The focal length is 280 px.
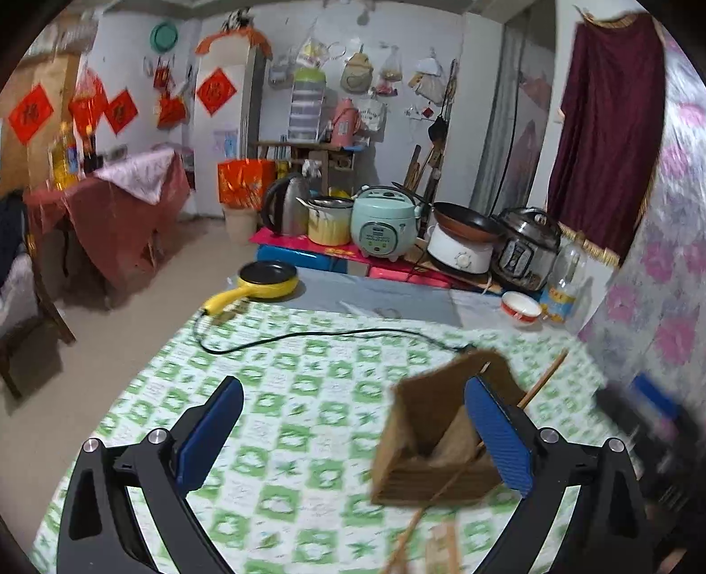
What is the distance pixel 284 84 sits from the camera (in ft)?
6.04

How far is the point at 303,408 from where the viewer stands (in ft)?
1.16

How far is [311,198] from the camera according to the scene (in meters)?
0.92

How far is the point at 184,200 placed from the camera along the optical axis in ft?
5.15

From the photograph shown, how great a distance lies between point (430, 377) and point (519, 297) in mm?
608

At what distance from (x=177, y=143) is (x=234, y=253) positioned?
158.6cm

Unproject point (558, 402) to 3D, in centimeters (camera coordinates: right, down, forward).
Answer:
(39.9, 21.7, 38.9)

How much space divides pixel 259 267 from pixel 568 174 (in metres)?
1.11

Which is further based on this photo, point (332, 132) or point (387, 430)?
point (332, 132)

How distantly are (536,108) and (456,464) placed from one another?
2577mm

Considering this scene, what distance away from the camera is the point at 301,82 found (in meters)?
1.55

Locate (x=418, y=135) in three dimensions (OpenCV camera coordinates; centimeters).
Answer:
(53.9, -126.6, 199.5)

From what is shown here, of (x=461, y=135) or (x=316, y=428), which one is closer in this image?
(x=316, y=428)

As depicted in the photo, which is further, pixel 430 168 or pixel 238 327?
pixel 430 168

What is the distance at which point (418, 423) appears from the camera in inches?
9.62

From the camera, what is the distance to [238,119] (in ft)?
5.80

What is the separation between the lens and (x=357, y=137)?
75.53 inches

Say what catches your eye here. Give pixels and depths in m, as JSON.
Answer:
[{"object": "chopstick", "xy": [544, 379], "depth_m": 0.214}, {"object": "holder", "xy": [425, 440], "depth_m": 0.256}]
